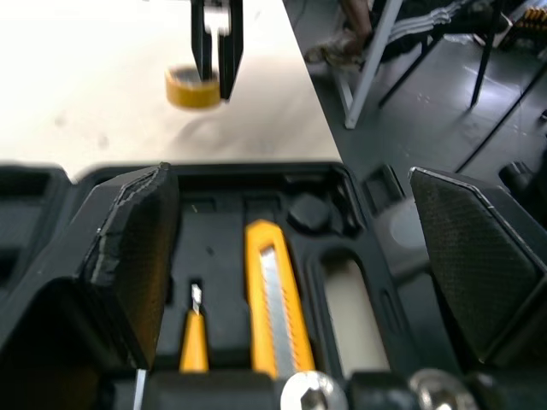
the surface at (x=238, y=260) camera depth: 0.21 m
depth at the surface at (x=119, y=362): 0.07 m
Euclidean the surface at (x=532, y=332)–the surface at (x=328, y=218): 0.17 m
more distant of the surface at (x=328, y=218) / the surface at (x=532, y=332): the surface at (x=328, y=218)
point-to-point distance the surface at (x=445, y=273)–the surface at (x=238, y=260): 0.14 m
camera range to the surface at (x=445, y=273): 0.08 m
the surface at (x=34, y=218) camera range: 0.21 m
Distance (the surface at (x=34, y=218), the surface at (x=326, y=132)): 0.25 m
